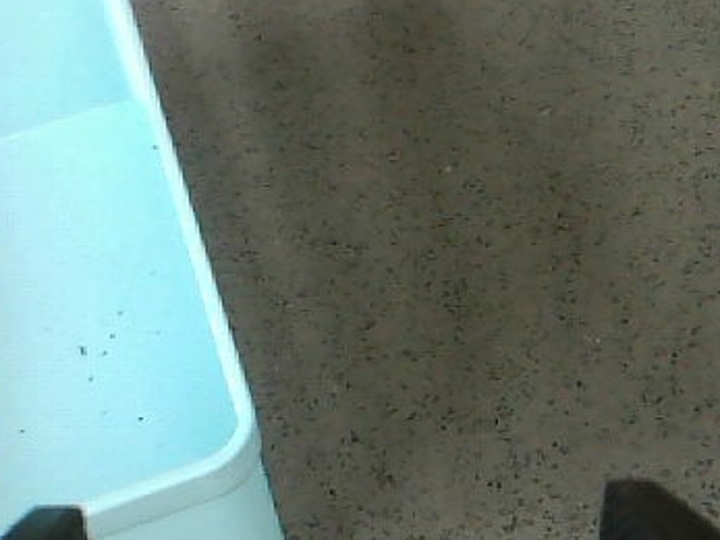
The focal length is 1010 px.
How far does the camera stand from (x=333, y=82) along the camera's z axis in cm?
51.4

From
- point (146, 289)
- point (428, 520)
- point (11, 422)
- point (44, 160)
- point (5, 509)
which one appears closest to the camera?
point (428, 520)

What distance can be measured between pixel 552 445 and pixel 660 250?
10.1 cm

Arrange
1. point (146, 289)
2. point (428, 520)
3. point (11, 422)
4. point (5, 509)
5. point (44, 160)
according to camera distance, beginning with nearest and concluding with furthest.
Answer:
point (428, 520), point (5, 509), point (11, 422), point (146, 289), point (44, 160)

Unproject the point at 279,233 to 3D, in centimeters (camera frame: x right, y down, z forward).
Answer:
(-3.6, -1.6, 44.7)

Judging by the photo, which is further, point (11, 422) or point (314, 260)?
point (314, 260)

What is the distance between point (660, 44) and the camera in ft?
1.608

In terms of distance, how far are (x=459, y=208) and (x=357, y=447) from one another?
125 millimetres

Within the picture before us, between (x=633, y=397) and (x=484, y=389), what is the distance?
0.053 m

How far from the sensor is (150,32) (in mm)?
572

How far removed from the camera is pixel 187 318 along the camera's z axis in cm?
41.8

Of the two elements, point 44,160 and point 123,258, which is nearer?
point 123,258

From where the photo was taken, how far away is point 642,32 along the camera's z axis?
0.499 m

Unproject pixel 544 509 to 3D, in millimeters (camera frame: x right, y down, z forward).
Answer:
(62, 80, 337)

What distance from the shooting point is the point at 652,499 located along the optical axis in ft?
0.343

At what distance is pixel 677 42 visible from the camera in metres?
0.489

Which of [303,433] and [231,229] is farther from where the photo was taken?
[231,229]

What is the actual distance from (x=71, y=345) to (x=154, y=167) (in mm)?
107

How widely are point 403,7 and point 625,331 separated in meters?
0.245

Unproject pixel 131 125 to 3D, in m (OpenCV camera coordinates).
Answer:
(-0.114, -0.072, 0.512)

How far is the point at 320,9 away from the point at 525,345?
25.9cm

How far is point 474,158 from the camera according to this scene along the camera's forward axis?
0.459 metres

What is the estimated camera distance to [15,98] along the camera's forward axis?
51.0 cm
